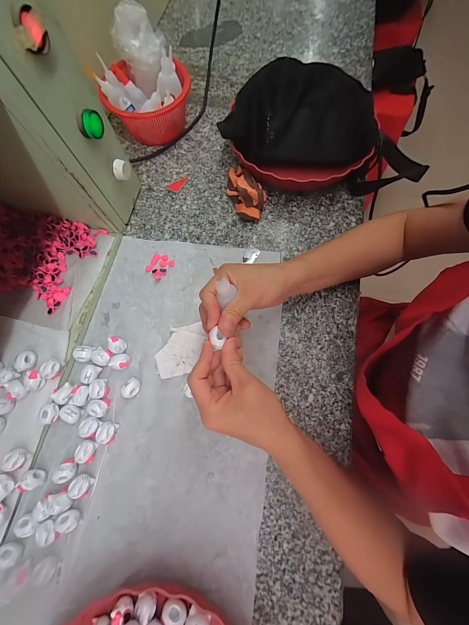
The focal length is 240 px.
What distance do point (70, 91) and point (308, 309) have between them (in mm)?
387

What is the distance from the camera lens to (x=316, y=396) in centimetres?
33.0

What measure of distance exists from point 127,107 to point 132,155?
70 millimetres

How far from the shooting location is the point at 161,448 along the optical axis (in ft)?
1.031

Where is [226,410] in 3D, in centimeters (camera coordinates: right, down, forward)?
(-0.7, 8.9, 21.9)

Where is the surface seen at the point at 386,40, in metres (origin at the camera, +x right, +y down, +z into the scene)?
(0.614, -1.101, 0.976)

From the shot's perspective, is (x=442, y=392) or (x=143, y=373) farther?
(x=143, y=373)

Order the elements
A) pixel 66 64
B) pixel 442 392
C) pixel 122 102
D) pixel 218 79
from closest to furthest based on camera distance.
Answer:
pixel 442 392 → pixel 66 64 → pixel 122 102 → pixel 218 79

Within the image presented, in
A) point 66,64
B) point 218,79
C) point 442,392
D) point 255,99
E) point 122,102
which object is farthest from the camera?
point 218,79

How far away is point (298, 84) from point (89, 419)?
1.860ft

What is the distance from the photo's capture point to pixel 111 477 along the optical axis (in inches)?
12.15

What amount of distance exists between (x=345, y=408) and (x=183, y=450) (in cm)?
22.1

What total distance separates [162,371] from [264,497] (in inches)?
7.99

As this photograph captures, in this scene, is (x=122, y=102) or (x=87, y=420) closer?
(x=87, y=420)

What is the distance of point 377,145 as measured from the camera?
38.7 centimetres

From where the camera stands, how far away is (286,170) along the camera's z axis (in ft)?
1.387

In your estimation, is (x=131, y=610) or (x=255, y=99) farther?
(x=255, y=99)

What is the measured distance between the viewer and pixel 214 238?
402 mm

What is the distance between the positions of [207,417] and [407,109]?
1.205m

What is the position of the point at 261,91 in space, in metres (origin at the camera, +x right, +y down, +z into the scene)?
(0.040, -0.333, 0.363)

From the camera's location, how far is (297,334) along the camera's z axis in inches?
13.96

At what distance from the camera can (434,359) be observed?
207 millimetres

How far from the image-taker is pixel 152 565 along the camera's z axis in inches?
10.94
